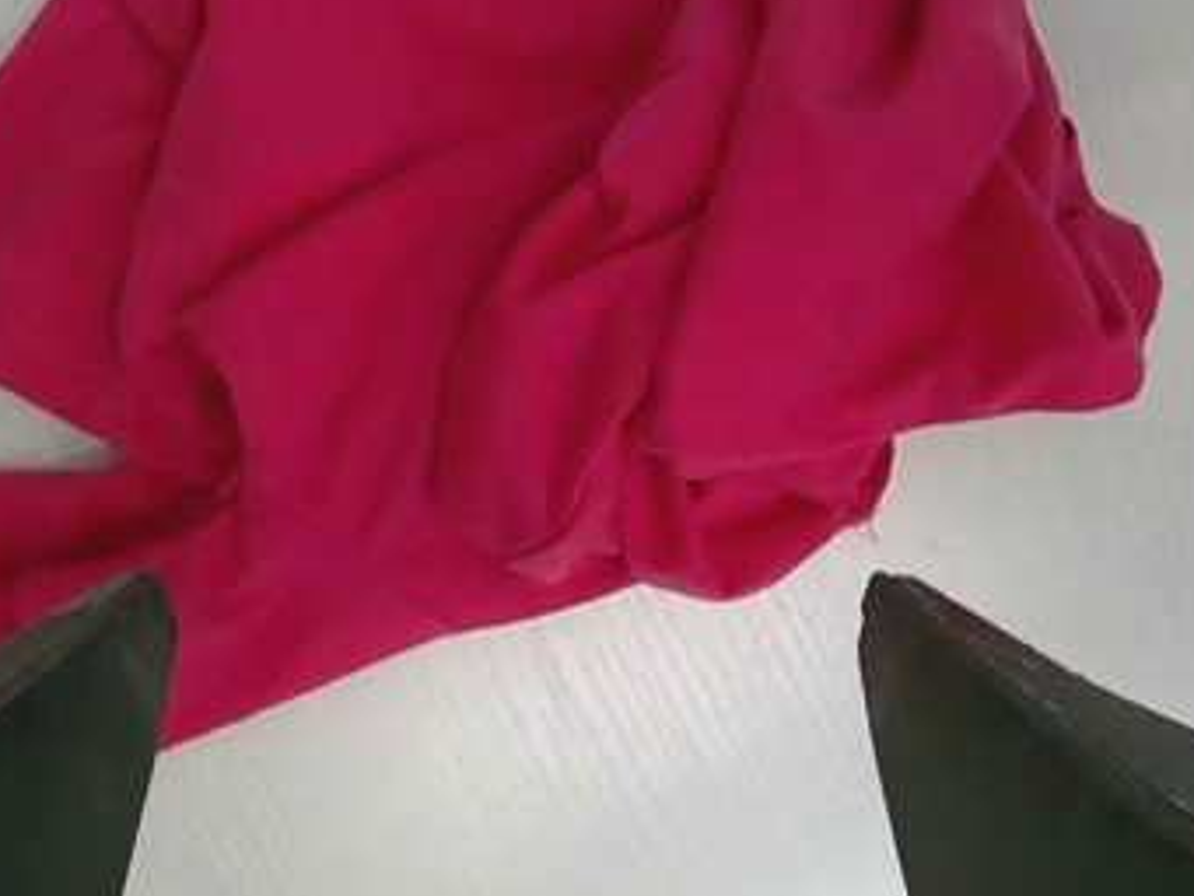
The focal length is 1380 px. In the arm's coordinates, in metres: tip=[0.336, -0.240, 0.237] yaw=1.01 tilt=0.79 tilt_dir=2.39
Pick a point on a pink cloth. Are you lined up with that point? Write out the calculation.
Pink cloth: at (498, 246)
Spot straight below the gripper: (371, 427)
Gap right in the image ≈ 0.033 m
Gap up in the image ≈ 0.044 m
Image right, in the arm's axes = (cos(yaw), sin(yaw)) = (cos(1.01), sin(1.01)) = (0.532, 0.847)
Image up, in the arm's axes = (-sin(yaw), cos(yaw)) = (-0.847, 0.532)
Move = gap right × image right + gap up × image up = 0.033 × (0.532, 0.847) + 0.044 × (-0.847, 0.532) = (-0.020, 0.051) m
Goal = tip + move = (0.336, -0.240) + (-0.020, 0.051) = (0.316, -0.189) m
Distance to move = √((-0.020)² + 0.051²) = 0.055 m
Lined up (within 0.02 m)? 0.055 ≥ 0.02, so no
